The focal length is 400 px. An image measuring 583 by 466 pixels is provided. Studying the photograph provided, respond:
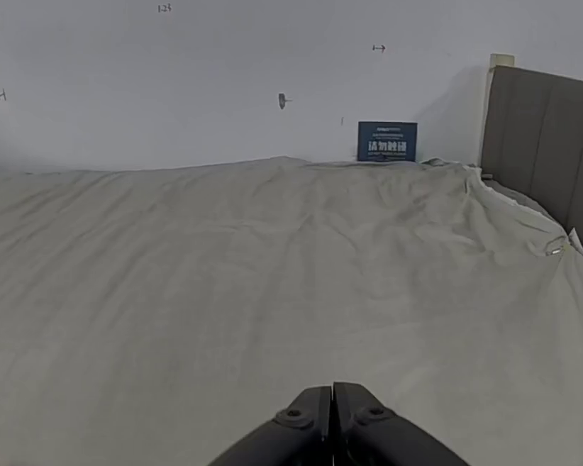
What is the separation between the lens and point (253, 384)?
1.386 feet

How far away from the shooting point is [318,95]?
1.099 meters

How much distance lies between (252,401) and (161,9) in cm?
105.9

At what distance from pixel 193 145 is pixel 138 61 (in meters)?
0.304

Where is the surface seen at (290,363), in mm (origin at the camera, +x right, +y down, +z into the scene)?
(-3, 149, 447)

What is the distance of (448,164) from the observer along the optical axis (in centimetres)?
106.1

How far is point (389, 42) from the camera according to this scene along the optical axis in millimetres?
1020

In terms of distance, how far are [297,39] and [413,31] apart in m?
0.330

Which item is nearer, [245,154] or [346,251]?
[346,251]

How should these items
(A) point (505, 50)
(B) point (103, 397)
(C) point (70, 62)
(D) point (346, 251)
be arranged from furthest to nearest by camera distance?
(C) point (70, 62) → (A) point (505, 50) → (D) point (346, 251) → (B) point (103, 397)

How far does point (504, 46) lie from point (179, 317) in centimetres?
112.4

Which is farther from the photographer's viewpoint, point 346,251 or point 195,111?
point 195,111

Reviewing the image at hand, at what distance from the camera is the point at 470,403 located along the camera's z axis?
0.368 m

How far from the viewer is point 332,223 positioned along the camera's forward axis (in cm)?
74.8

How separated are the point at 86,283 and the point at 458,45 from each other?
1.096 meters

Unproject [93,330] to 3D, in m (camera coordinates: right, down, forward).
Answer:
(-0.266, 0.130, 0.494)

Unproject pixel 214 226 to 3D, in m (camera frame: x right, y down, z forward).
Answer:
(-0.147, -0.011, 0.762)

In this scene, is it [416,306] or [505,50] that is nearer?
[416,306]

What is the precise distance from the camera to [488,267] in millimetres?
575

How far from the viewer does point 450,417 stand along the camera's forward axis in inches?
14.11

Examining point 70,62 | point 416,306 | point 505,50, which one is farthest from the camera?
point 70,62

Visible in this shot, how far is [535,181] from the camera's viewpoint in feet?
2.375

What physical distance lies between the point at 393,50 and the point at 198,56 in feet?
1.821
